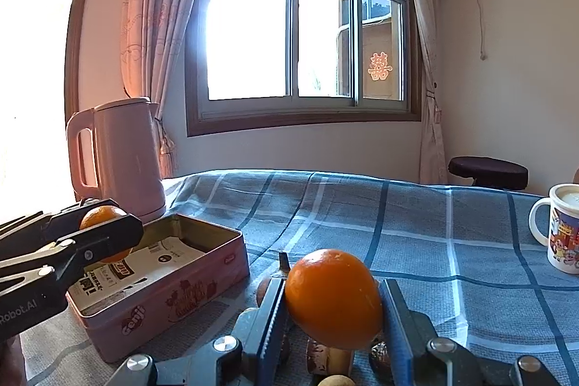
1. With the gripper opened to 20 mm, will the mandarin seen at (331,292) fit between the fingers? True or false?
false
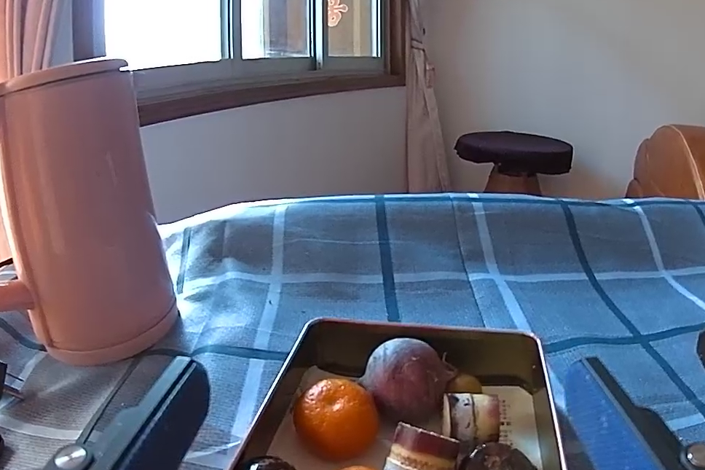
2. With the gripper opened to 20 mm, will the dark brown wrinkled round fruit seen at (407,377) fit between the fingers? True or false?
false
